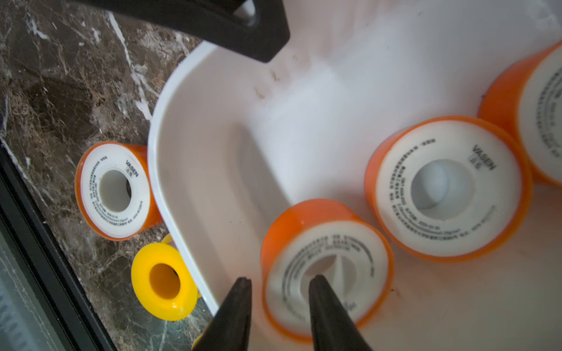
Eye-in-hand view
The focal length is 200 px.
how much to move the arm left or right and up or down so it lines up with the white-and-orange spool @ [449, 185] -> 10.2 cm to the right, 2.8 cm up.
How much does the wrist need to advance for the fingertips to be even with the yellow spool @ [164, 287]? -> About 3.8 cm.
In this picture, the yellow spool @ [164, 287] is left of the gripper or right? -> Left.
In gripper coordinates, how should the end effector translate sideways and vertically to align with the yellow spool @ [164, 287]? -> 9.2 cm to the left, 5.6 cm down.
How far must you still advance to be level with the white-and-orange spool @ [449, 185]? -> About 4.2 cm.
